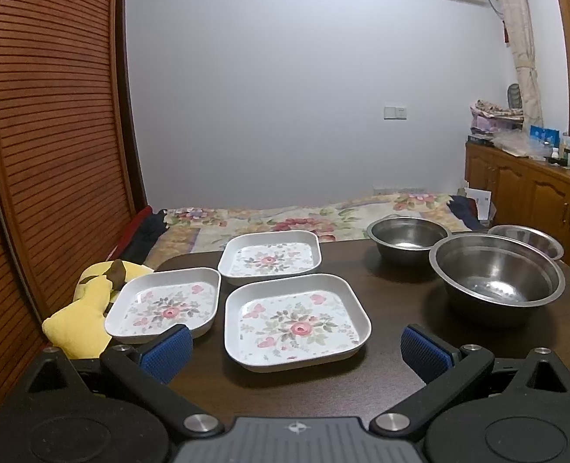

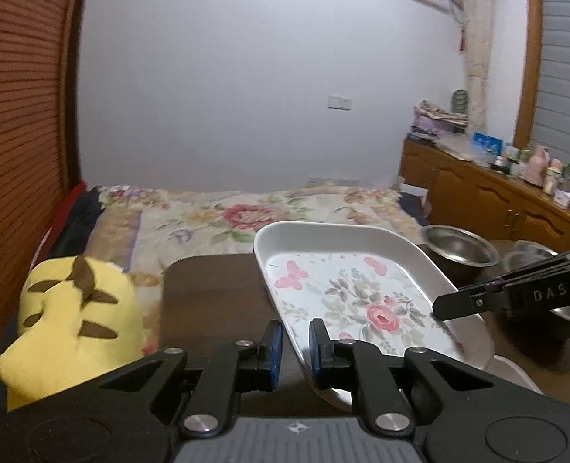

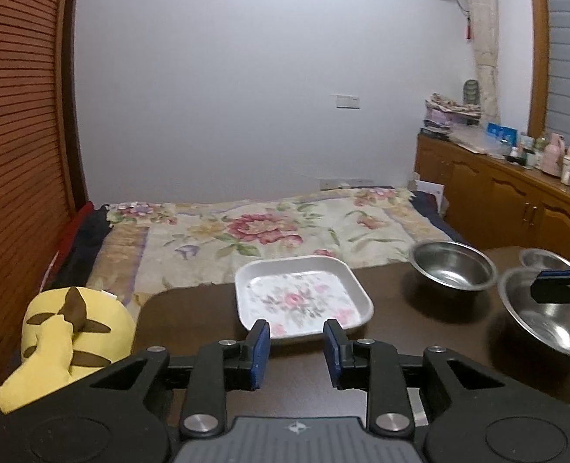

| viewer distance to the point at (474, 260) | 404mm |
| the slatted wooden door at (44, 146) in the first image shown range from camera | 719mm |
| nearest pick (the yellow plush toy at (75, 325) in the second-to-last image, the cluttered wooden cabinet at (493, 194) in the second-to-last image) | the yellow plush toy |
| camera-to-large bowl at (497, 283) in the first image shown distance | 352mm |
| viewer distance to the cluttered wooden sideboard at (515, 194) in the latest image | 1333mm |
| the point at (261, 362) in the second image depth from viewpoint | 98mm |
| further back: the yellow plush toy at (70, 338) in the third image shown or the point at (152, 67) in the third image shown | the point at (152, 67) in the third image shown |
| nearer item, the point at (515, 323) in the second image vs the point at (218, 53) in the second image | the point at (515, 323) in the second image |
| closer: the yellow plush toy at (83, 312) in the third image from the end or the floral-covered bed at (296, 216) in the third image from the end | the yellow plush toy |
